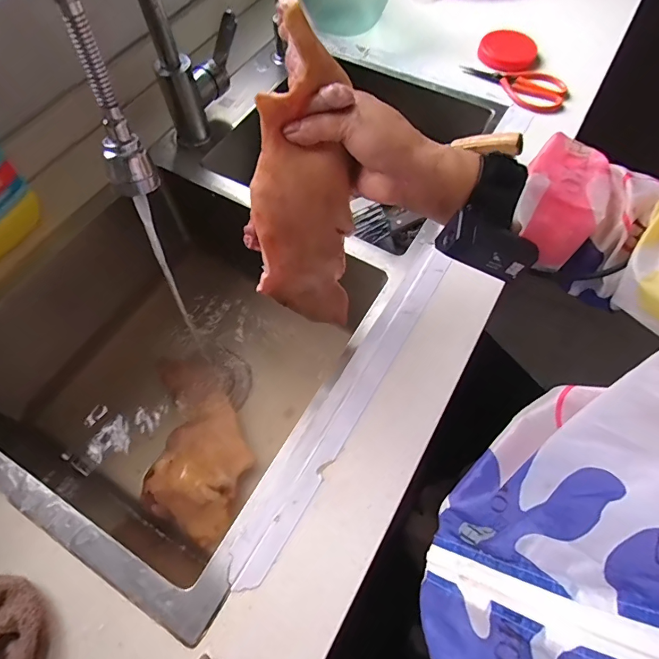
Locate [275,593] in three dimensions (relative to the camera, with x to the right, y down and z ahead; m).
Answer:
(-0.045, 0.218, 0.350)

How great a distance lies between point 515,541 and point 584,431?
0.084 metres

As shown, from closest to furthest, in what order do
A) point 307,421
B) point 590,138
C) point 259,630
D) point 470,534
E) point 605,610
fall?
1. point 605,610
2. point 470,534
3. point 259,630
4. point 307,421
5. point 590,138

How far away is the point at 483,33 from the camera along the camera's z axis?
73.5 centimetres

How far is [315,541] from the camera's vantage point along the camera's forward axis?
14.42 inches

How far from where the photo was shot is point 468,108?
636 millimetres

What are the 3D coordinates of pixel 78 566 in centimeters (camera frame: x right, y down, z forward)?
(-21.3, 20.1, 36.0)

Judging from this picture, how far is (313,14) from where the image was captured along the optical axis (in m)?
0.728

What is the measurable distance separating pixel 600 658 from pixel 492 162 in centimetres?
29.9

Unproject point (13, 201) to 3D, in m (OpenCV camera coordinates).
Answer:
(-0.363, -0.147, 0.489)

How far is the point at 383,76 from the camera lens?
666 millimetres

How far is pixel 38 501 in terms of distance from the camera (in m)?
0.379

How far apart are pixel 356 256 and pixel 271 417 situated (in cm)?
25.6

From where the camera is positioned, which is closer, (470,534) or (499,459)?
(470,534)

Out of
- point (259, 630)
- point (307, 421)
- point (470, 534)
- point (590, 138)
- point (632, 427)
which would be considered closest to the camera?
point (632, 427)

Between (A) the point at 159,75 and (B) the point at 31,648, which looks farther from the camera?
(A) the point at 159,75

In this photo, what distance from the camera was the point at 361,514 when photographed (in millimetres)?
376

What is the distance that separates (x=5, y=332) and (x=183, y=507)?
317 millimetres

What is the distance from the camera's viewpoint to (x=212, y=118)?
2.075ft

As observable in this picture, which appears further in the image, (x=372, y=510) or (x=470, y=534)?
(x=372, y=510)

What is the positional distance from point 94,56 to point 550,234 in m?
0.348

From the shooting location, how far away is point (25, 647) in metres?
0.315

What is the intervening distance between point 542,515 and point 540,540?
0.014 m
